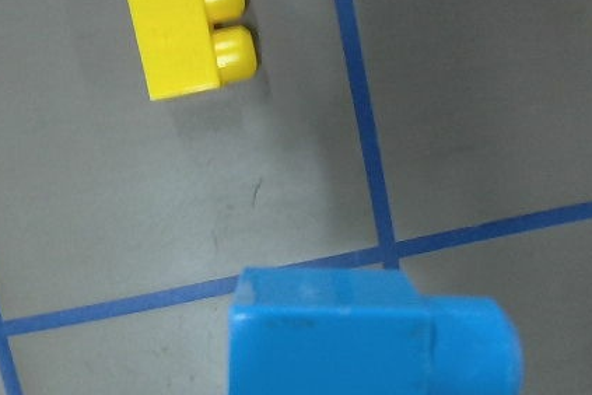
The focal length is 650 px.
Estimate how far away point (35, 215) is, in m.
0.380
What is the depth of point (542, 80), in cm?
36.8
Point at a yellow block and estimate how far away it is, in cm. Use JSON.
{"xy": [179, 0], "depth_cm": 33.0}
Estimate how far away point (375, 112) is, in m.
0.371
